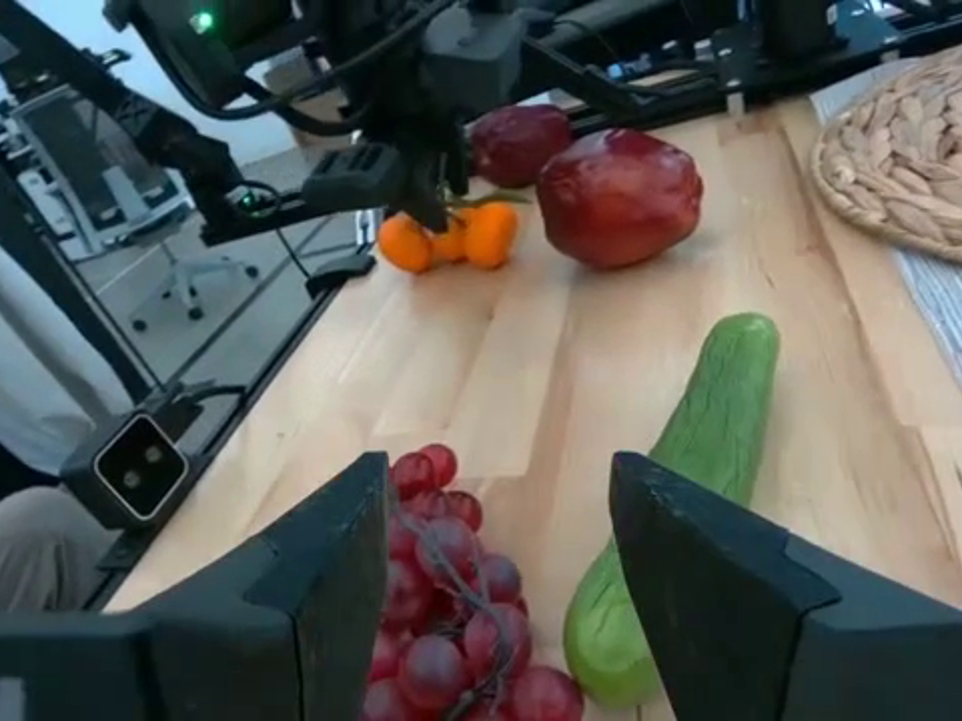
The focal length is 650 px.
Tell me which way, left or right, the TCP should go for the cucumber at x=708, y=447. That's right.
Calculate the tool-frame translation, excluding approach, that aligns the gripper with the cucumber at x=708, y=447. Shift 7.4 centimetres to the right and 4.4 centimetres down.
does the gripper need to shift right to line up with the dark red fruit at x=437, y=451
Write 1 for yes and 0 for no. 0
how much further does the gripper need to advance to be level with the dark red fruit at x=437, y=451 Around 13.5 centimetres to go.
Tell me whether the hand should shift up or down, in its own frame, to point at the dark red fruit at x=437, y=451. It's down.
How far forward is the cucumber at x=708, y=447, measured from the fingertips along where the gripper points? Looks like 9.3 centimetres.
